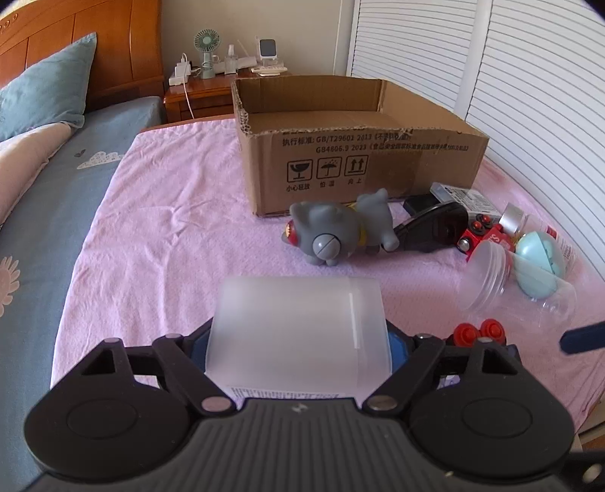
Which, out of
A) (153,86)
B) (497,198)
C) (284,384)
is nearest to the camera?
(284,384)

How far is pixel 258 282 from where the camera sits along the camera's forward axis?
5.24 inches

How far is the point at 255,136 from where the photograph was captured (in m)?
0.178

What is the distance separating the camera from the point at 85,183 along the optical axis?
16.76 inches

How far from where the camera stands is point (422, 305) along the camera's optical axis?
18.1 cm

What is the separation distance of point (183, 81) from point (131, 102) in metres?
0.207

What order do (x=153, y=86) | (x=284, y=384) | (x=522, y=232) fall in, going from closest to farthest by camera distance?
(x=284, y=384)
(x=522, y=232)
(x=153, y=86)

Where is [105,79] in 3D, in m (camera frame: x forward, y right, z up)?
(0.714, -0.719, 0.653)

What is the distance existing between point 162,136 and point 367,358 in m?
0.404

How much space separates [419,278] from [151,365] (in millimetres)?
185

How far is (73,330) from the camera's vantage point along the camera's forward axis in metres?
0.149

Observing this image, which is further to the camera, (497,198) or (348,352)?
(497,198)

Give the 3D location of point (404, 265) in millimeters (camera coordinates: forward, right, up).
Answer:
(206, 82, -9)

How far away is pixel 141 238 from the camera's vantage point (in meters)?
0.213

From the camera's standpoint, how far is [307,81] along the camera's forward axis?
372 millimetres

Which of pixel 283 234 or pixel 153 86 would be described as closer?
pixel 283 234

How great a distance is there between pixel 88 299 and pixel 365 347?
19.5 cm

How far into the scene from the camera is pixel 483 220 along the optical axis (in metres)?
0.209

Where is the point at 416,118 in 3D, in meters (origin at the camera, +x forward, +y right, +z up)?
(0.344, 0.169, 0.193)

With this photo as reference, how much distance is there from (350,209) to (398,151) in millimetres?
83

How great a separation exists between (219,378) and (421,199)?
0.238 metres

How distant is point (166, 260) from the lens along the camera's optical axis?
0.651 feet

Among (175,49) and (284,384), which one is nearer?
(284,384)
